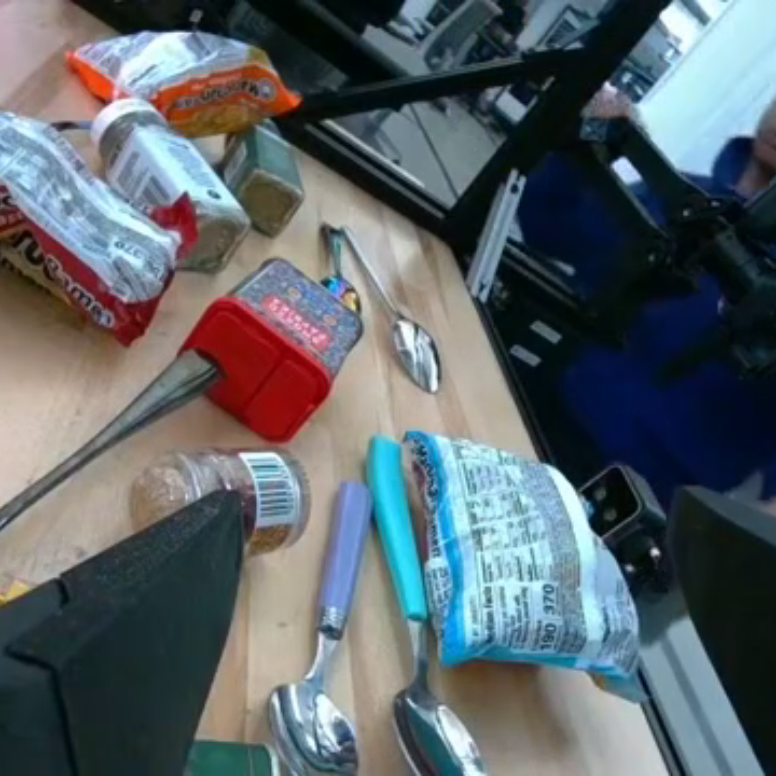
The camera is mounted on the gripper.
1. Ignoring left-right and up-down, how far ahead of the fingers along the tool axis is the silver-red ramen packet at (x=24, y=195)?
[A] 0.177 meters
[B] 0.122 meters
A
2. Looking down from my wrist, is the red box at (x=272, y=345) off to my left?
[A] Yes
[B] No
A
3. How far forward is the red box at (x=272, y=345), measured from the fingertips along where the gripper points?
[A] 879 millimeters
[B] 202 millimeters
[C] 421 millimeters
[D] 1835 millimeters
B
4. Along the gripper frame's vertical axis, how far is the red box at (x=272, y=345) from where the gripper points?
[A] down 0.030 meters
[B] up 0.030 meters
A
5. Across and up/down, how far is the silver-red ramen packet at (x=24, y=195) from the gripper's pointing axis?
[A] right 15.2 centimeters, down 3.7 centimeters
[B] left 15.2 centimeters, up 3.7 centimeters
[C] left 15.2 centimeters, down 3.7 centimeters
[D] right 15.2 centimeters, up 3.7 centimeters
B
